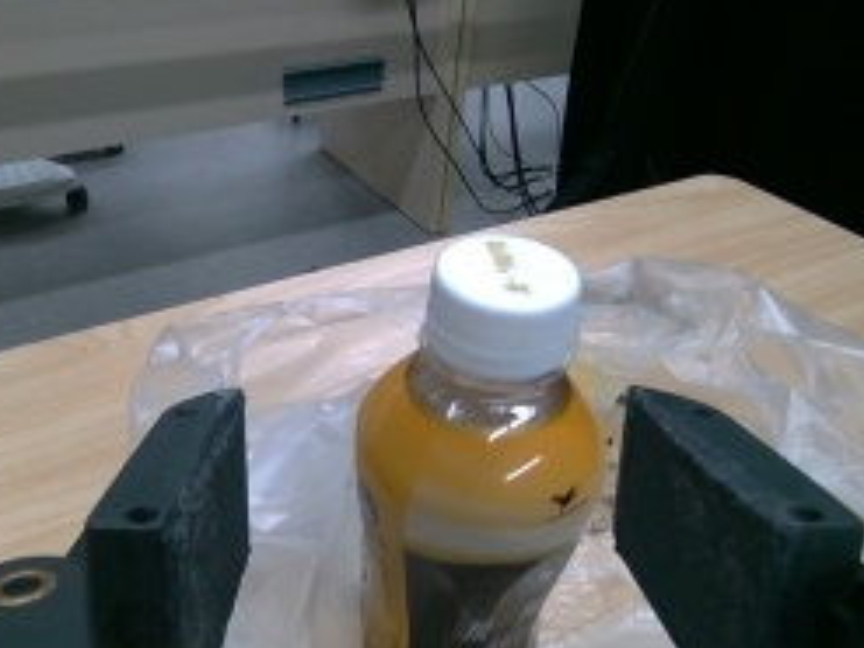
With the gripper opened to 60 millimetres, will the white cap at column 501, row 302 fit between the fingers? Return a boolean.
True
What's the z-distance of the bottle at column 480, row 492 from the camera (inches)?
6.1 inches.
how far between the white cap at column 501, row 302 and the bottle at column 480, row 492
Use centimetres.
3.9 centimetres.
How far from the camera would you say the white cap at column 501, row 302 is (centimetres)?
14.1 centimetres.
